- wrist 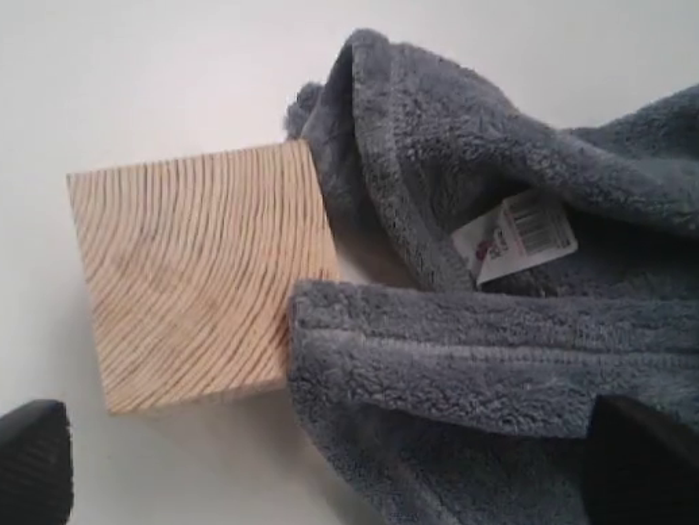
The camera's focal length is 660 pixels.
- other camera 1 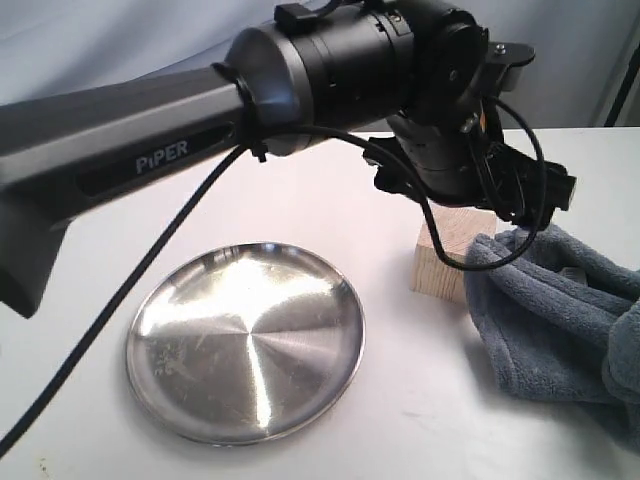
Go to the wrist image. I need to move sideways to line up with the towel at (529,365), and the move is 7 cm to the right.
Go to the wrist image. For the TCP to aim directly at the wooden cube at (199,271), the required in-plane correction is 4 cm to the left and 0 cm up.
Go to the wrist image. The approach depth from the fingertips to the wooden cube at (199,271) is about 10 cm.
